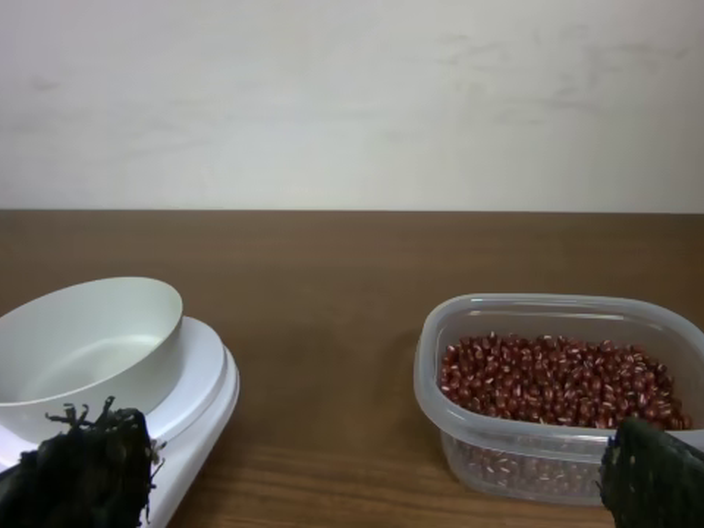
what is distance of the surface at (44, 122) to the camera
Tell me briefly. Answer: Depth: 66.6cm.
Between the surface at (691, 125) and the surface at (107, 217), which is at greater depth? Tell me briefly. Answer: It would be the surface at (107, 217).
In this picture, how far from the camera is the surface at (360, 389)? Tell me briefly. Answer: The camera is 34.8cm from the surface at (360, 389).
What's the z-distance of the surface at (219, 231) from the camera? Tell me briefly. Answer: About 61.5cm.
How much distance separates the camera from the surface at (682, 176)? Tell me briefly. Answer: Maybe 53.3cm.
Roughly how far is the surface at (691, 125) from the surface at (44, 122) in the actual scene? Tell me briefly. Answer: Roughly 81.0cm.
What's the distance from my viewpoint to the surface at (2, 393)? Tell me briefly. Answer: Approximately 28.9cm.
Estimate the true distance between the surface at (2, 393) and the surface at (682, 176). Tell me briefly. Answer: Roughly 66.6cm in a straight line.
